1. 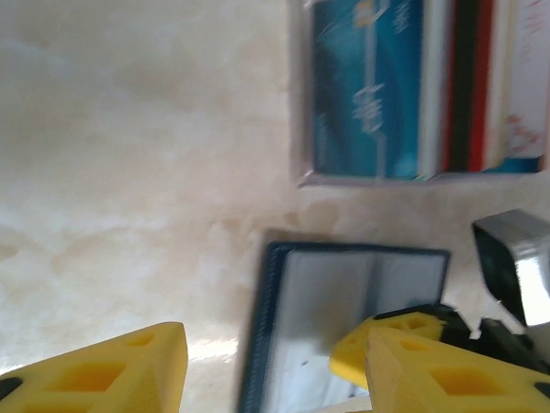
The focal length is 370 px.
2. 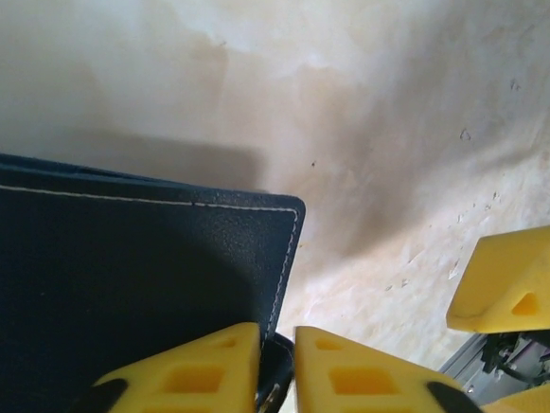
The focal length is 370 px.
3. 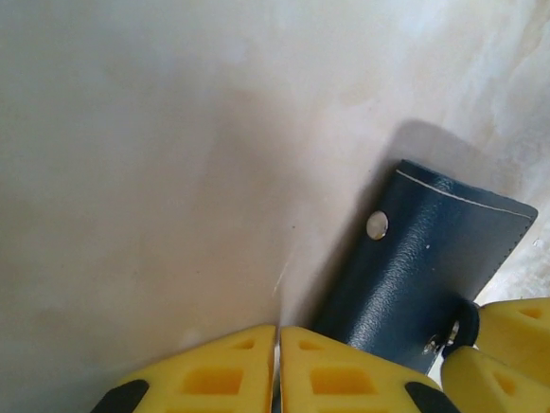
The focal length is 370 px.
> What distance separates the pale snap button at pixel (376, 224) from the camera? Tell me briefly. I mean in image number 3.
0.087 m from the camera.
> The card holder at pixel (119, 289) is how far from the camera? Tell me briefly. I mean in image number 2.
The card holder at pixel (119, 289) sits about 0.074 m away.
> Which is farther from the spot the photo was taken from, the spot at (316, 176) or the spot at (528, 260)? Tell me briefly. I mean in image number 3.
My answer is the spot at (528, 260).
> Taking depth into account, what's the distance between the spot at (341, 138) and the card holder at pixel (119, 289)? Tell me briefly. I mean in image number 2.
roughly 0.085 m
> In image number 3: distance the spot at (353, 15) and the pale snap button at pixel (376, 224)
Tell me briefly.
Approximately 0.046 m.
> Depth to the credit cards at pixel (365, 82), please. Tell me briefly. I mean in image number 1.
Depth: 0.177 m.
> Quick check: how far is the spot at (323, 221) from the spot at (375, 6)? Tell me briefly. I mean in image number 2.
Best guess: 0.073 m.
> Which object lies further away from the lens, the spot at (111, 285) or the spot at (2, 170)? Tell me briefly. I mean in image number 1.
The spot at (111, 285), it's more distant.
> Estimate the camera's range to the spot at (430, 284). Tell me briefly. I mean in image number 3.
0.101 m or so.
